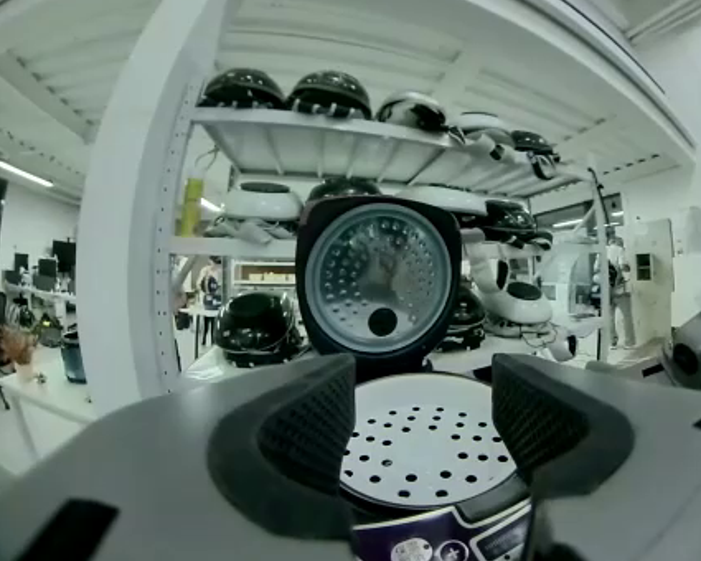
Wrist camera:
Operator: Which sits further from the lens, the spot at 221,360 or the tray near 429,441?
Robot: The spot at 221,360.
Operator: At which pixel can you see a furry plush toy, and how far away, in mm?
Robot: Furry plush toy not visible.
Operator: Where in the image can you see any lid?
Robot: 376,279
